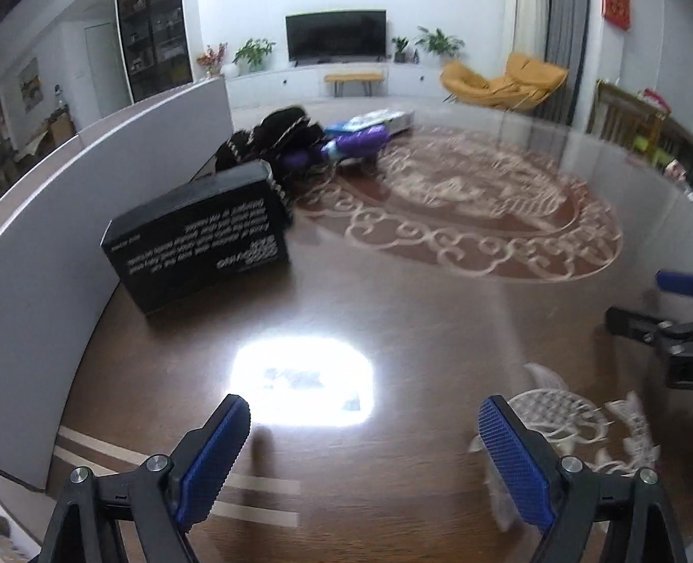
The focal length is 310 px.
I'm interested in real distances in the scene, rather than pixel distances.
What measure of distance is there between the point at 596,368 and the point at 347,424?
140 millimetres

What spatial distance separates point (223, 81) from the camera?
1.190ft

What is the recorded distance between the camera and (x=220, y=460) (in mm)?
78

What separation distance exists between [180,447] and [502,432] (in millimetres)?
101

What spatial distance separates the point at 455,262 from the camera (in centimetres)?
18.9

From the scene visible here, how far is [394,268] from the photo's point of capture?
186 millimetres

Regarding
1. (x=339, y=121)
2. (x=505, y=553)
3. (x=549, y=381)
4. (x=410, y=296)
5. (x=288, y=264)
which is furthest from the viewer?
(x=339, y=121)

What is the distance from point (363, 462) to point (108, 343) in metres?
0.172

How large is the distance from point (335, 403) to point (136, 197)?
23.1cm

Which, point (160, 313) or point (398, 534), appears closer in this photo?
point (398, 534)

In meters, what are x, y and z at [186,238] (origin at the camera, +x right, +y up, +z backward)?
(-0.088, 0.026, -0.155)

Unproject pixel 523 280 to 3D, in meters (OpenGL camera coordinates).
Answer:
(0.112, 0.003, -0.176)

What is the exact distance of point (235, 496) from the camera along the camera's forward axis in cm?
9.8

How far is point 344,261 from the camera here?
0.634ft

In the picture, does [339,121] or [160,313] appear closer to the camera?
[160,313]

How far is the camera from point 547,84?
1.514m

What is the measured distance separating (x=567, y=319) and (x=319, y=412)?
0.152 meters

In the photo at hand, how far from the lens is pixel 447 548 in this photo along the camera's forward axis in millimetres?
79

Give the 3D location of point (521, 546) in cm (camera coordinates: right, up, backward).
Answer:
(6.8, -10.1, -7.3)

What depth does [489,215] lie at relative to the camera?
0.751 ft

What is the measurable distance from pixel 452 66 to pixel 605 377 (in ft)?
7.855

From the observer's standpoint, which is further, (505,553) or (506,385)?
(506,385)

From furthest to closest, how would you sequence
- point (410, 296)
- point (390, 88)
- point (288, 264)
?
1. point (390, 88)
2. point (288, 264)
3. point (410, 296)
